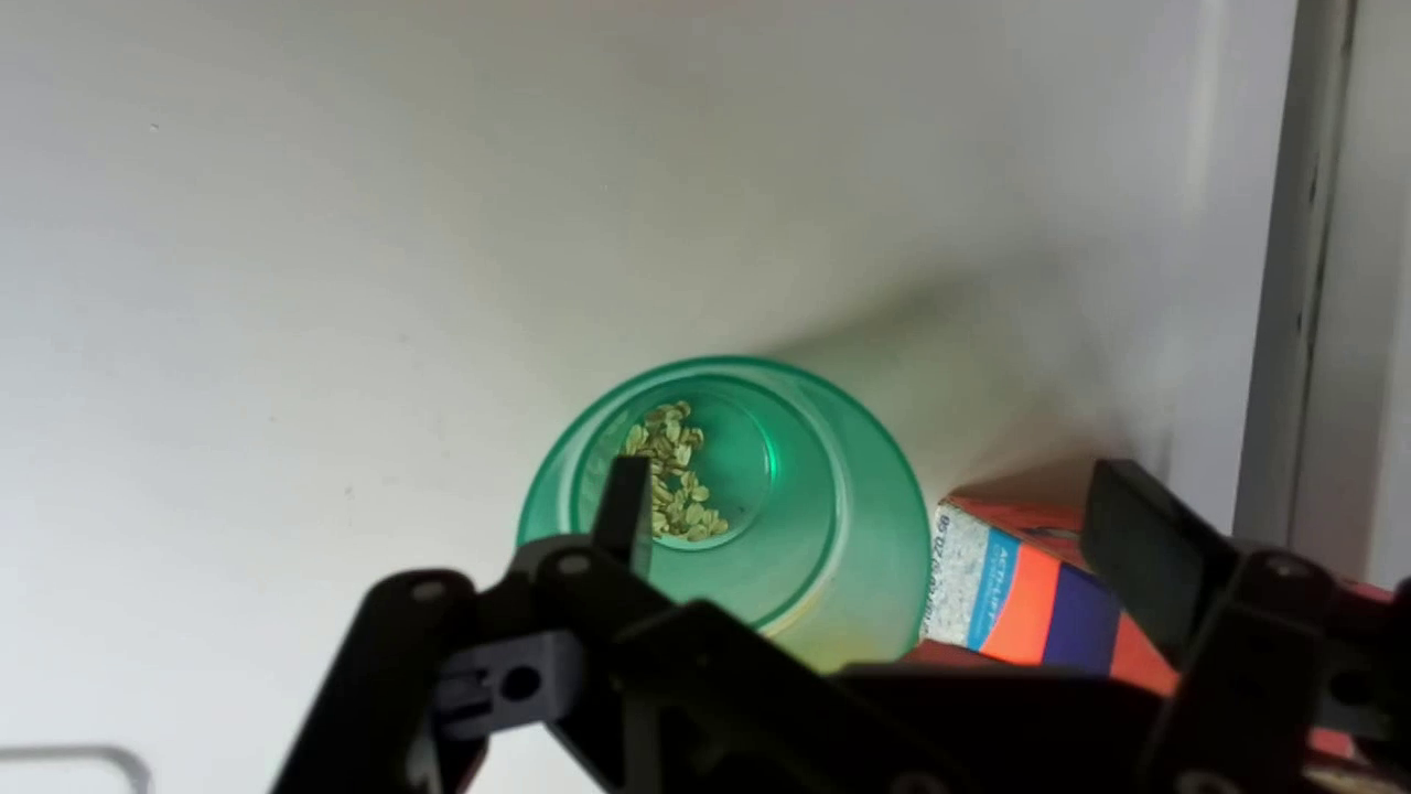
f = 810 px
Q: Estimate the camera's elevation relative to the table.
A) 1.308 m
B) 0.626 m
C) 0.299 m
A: C
